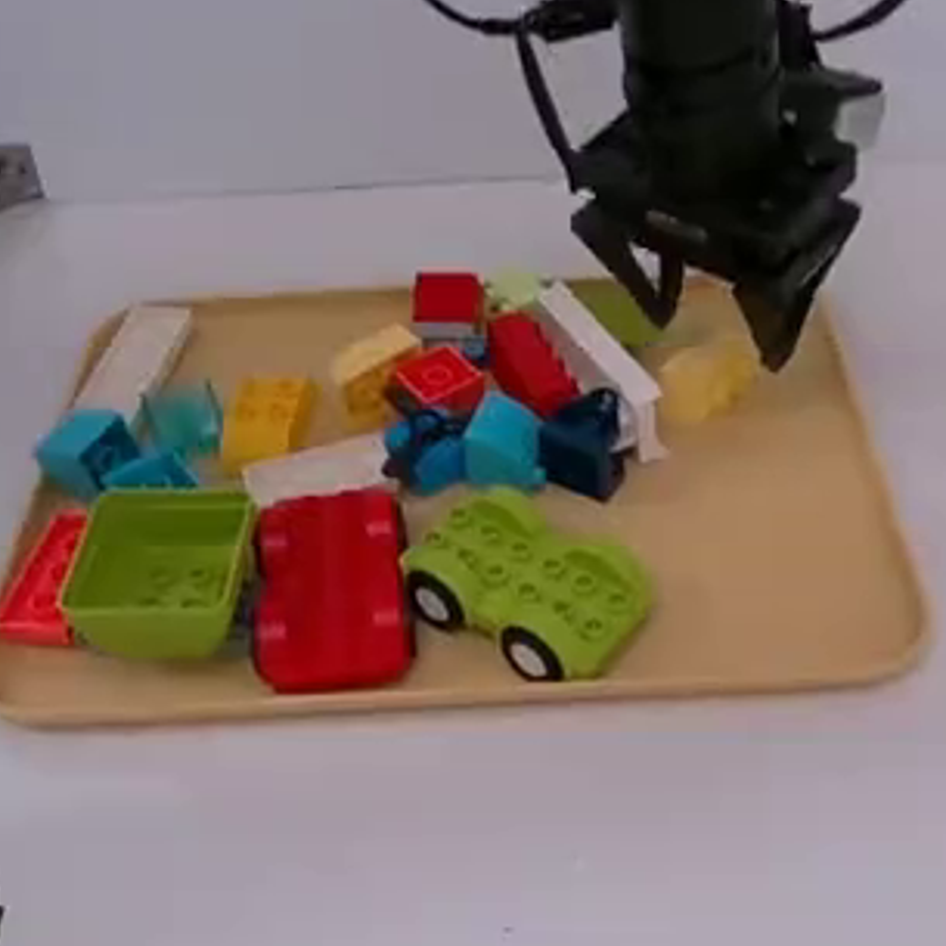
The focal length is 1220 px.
Q1. Is the studded yellow block @ (705, 376) positioned on the right or on the left of the green car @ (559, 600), as seen in the image? Format: JSON
A1. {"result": "right"}

Q2. how far and which way, in camera directions (left/right, up/down, forward/back), is the yellow plastic block @ (271, 407) from the green car @ (559, 600)? Measure in cm. Count right and down and forward as positive. Format: JSON
A2. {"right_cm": -13.5, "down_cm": -7.9, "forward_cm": 9.2}

Q3. Is the yellow plastic block @ (271, 407) narrow enough to be grasped by fingers that can open only to 9 centimeters? Format: JSON
A3. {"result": true}

Q4. quick one: in the image, would the studded yellow block @ (705, 376) go down or up to get to the green car? Format: JSON
A4. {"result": "down"}

